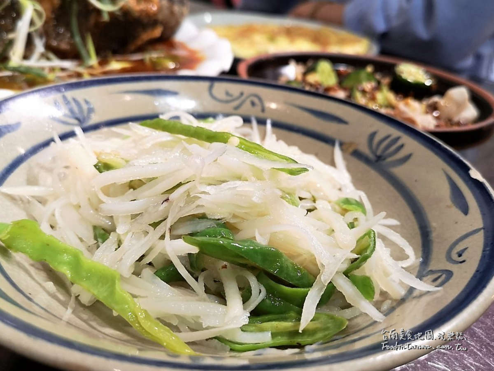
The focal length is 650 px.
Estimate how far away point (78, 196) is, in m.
0.242
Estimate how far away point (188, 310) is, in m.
0.210
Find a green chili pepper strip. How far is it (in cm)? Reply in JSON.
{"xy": [220, 139], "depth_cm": 24.5}
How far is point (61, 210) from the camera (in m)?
0.240
